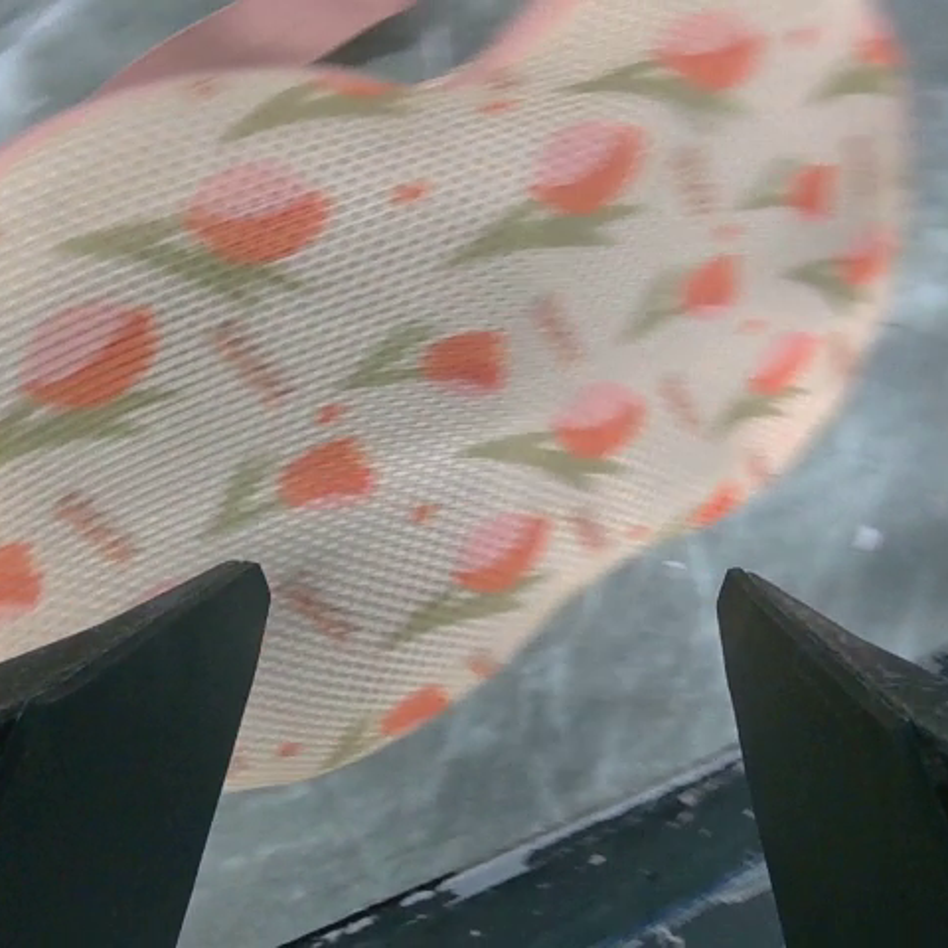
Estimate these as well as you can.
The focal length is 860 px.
Question: Please report the distance between the fingertips and the bra near (401,340). [cm]
Answer: approximately 7.7 centimeters

